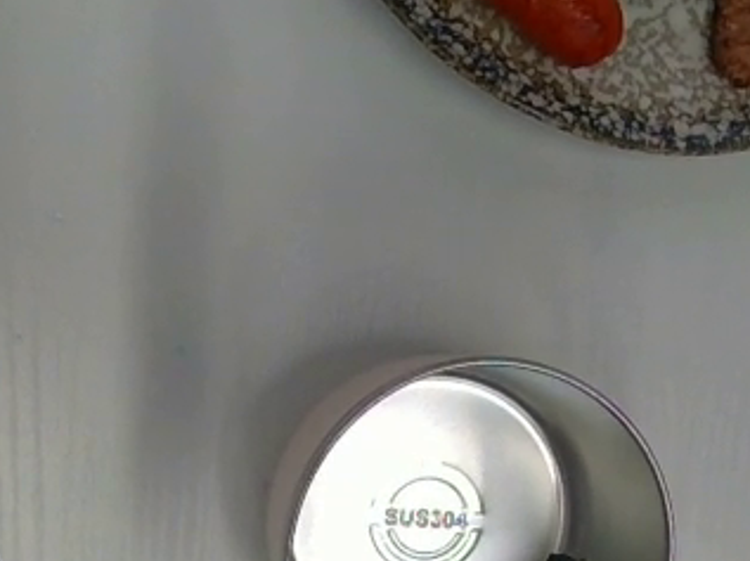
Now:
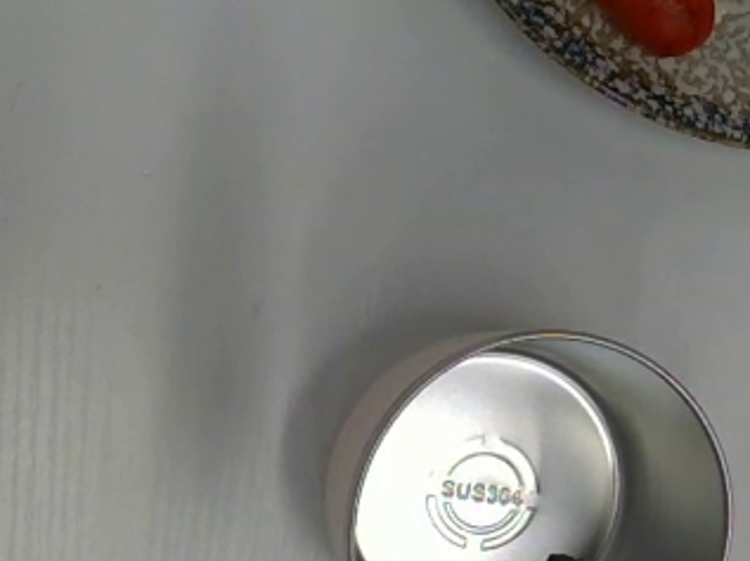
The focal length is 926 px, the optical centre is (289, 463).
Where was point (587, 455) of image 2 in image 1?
[530, 475]
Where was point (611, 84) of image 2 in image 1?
[524, 98]
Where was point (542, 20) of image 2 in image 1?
[451, 37]
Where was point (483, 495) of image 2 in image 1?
[427, 520]
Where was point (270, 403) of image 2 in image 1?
[204, 442]
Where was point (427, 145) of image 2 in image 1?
[344, 170]
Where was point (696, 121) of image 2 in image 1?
[614, 130]
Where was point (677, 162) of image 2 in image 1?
[600, 170]
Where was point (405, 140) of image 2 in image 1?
[322, 167]
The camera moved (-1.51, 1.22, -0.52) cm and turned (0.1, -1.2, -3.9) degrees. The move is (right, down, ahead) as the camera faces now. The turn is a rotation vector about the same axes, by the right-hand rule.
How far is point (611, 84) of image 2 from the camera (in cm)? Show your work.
Same point in image 1: (524, 98)
Lens distortion: small
With the camera's turn undone = (524, 98) rotated by (-0.1, 1.2, 3.9) degrees = (569, 115)
Parallax in x = 569 - 611 = -42 px
Pixels from centre = 569 - 289 = 280 px
Depth = (focal length × move right - pixels from centre × move ahead) / parallax = (926 × (-1.51) - 280 × (-0.52)) / (-42) = (-1398.26 - (-145.6)) / (-42) = -1252.66 / (-42) = 29.8 cm
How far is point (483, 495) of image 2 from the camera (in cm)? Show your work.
Same point in image 1: (427, 520)
Lens distortion: small
With the camera's turn undone = (427, 520) rotated by (-0.1, 1.2, 3.9) degrees = (443, 532)
Parallax in x = 443 - 483 = -40 px
Pixels from centre = 443 - 289 = 154 px
Depth = (focal length × move right - pixels from centre × move ahead) / parallax = (926 × (-1.51) - 154 × (-0.52)) / (-40) = (-1398.26 - (-80.08)) / (-40) = -1318.18 / (-40) = 33.0 cm
